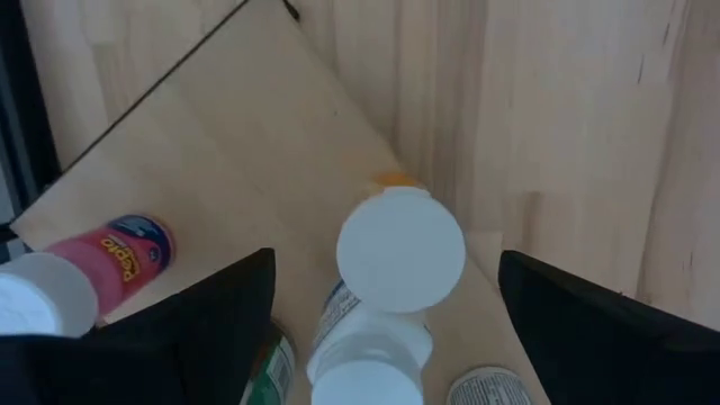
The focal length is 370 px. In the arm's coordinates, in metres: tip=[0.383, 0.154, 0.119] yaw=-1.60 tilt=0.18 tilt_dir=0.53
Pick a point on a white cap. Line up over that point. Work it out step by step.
White cap: at (401, 242)
Spot straight below the gripper: (397, 251)
Error right in the image ≈ 0.002 m
Error up in the image ≈ 0.003 m
Image right, in the arm's axes = (cos(yaw), sin(yaw)) = (cos(-1.60), sin(-1.60)) = (-0.029, -1.000)
Image up, in the arm's axes = (-sin(yaw), cos(yaw)) = (1.000, -0.029)
Move = error right * image right + error up * image up = 0.002 * (-0.029, -1.000) + 0.003 * (1.000, -0.029) = (0.003, -0.002) m
Target = tip + move = (0.383, 0.154) + (0.003, -0.002) = (0.386, 0.152) m
Distance to move = sqrt(0.003^2 + (-0.002)^2) = 0.004 m
Lined up to begin with (within 0.02 m)? 0.004 < 0.02, so yes
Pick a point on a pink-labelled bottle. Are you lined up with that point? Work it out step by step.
Pink-labelled bottle: at (65, 282)
Spot straight below the gripper: (397, 251)
Error right in the image ≈ -0.122 m
Error up in the image ≈ -0.015 m
Image right, in the arm's axes = (cos(yaw), sin(yaw)) = (cos(-1.60), sin(-1.60)) = (-0.029, -1.000)
Image up, in the arm's axes = (-sin(yaw), cos(yaw)) = (1.000, -0.029)
Move = error right * image right + error up * image up = -0.122 * (-0.029, -1.000) + (-0.015) * (1.000, -0.029) = (-0.011, 0.122) m
Target = tip + move = (0.383, 0.154) + (-0.011, 0.122) = (0.372, 0.276) m
Distance to move = sqrt((-0.011)^2 + 0.122^2) = 0.122 m
Lined up (within 0.02 m)? 0.122 >= 0.02, so no
